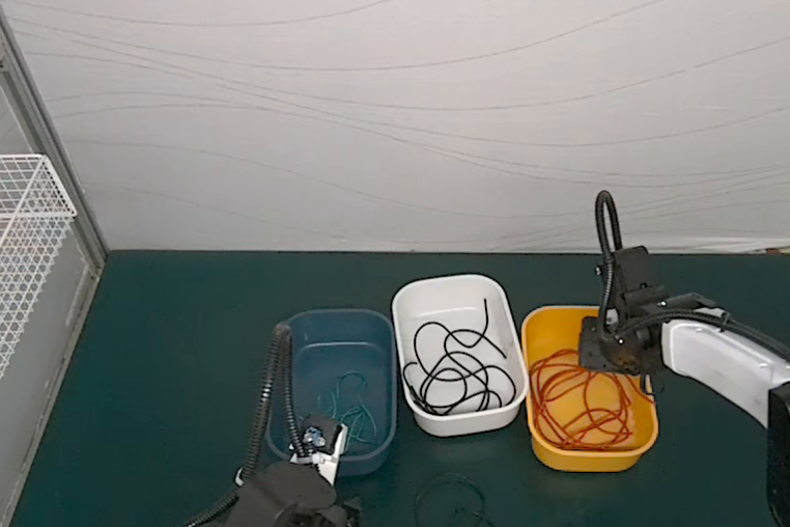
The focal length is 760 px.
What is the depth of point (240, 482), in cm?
55.6
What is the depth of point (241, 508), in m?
0.55
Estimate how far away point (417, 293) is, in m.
1.10
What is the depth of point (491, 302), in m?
1.13
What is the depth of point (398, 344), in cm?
103.9
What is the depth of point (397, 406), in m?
0.97
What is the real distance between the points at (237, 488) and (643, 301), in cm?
47.9
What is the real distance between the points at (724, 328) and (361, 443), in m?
0.51
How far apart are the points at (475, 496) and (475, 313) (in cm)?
29.1
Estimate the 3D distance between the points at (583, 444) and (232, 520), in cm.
54.5
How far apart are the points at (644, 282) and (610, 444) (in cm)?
26.2
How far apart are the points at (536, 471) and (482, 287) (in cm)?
28.5
